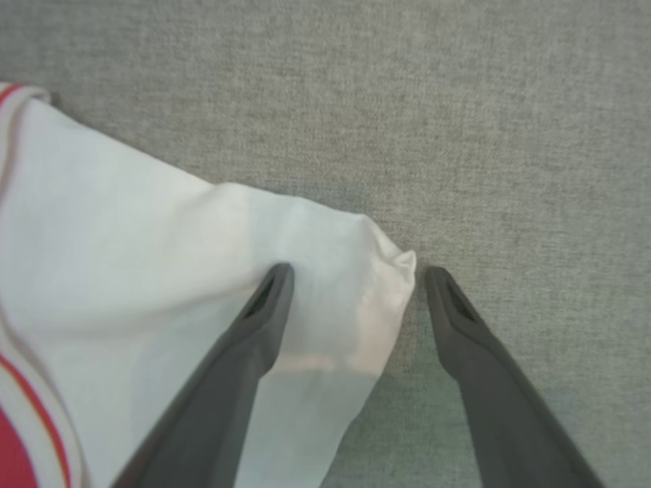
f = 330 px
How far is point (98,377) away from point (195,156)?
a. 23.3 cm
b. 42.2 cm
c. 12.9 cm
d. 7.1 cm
d
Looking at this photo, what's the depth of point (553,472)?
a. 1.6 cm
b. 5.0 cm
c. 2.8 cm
b
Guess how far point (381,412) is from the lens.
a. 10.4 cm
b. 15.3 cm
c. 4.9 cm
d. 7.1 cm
a
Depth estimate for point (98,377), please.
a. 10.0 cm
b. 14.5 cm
a
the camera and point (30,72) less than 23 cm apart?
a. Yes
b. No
a
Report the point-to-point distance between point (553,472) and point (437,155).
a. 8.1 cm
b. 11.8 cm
a
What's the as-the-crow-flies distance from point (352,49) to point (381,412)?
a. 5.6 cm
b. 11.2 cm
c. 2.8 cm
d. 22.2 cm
b
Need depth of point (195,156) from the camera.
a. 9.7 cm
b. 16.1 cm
a
